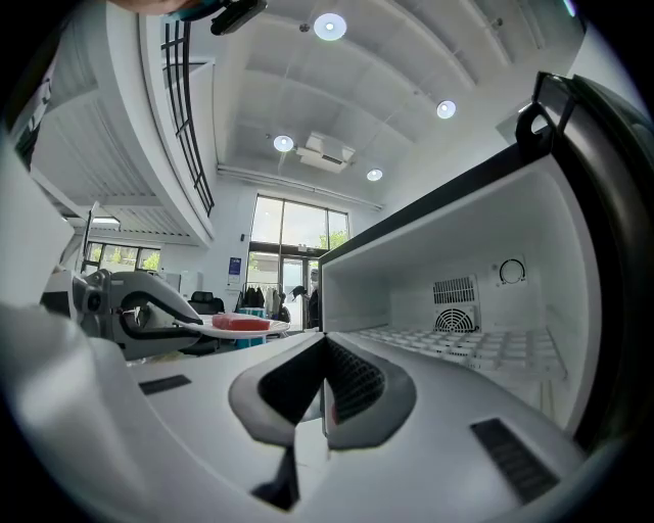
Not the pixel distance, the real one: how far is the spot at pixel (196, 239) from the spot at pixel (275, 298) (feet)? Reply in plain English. 7.6 feet
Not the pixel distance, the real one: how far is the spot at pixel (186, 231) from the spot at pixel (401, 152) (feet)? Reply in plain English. 20.5 feet
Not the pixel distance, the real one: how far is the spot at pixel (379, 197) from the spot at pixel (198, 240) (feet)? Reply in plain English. 19.2 feet
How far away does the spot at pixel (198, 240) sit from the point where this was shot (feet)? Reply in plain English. Roughly 9.5 feet.
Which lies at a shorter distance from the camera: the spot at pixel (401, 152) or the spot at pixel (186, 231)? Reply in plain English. That's the spot at pixel (186, 231).
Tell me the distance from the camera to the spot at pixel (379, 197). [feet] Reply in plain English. 18.0 feet, roughly.
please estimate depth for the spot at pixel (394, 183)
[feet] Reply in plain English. That's 15.7 feet.
